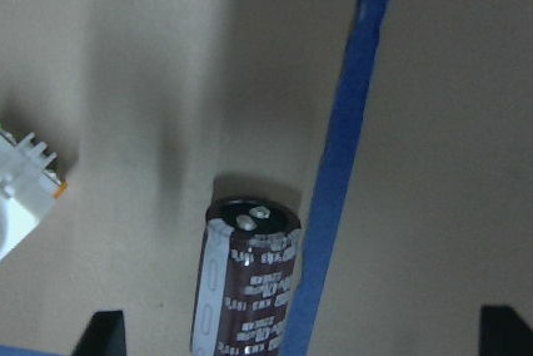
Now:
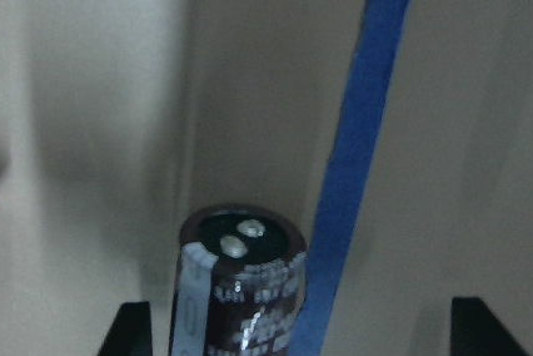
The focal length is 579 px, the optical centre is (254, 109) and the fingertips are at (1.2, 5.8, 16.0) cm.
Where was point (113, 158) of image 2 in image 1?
[155, 160]
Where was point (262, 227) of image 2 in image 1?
[268, 211]
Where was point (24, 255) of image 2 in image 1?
[83, 234]
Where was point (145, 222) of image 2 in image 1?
[178, 209]
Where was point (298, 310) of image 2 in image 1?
[296, 281]
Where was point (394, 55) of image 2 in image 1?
[369, 82]
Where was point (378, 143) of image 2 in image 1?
[358, 150]
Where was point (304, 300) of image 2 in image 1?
[301, 275]
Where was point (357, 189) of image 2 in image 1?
[342, 187]
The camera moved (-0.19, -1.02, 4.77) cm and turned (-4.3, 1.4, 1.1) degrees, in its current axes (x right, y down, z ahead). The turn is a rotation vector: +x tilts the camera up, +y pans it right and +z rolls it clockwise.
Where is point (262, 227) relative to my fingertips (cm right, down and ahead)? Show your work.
In image 1: (268, 211)
Lens distortion: small
Without the rotation = (268, 211) rotated by (4.3, -1.4, -1.1) degrees = (255, 167)
Shift in y = 167 - 227 = -60 px
Pixels from centre = 167 - 109 = 58 px
Depth = (focal length * move down - pixels from centre * move ahead) / shift = (579 * (-1.02) - 58 * 4.77) / (-60) = (-590.58 - 276.66) / (-60) = -867.24 / (-60) = 14.5 cm
Right of the camera = (x - centre x) * depth / focal length = (262 - 254) * 14.5 / 579 = 0.2 cm
Down from the camera = (y - centre y) * depth / focal length = (227 - 109) * 14.5 / 579 = 3.0 cm
From the fingertips = (right, down, depth) - fingertips = (0.2, 3.0, 14.5) - (1.2, 5.8, 16.0) = (-1.0, -2.8, -1.5) cm
Between the fingers? no
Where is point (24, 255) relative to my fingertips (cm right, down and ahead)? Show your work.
In image 1: (83, 234)
Lens distortion: small
Without the rotation = (83, 234) rotated by (4.3, -1.4, -1.1) degrees = (72, 193)
Shift in y = 193 - 255 = -62 px
Pixels from centre = 193 - 109 = 84 px
Depth = (focal length * move down - pixels from centre * move ahead) / shift = (579 * (-1.02) - 84 * 4.77) / (-62) = (-590.58 - 400.68) / (-62) = -991.26 / (-62) = 16.0 cm
Right of the camera = (x - centre x) * depth / focal length = (24 - 254) * 16.0 / 579 = -6.4 cm
Down from the camera = (y - centre y) * depth / focal length = (255 - 109) * 16.0 / 579 = 4.0 cm
From the fingertips = (right, down, depth) - fingertips = (-6.4, 4.0, 16.0) - (1.2, 5.8, 16.0) = (-7.6, -1.8, 0.0) cm
Between the fingers? no
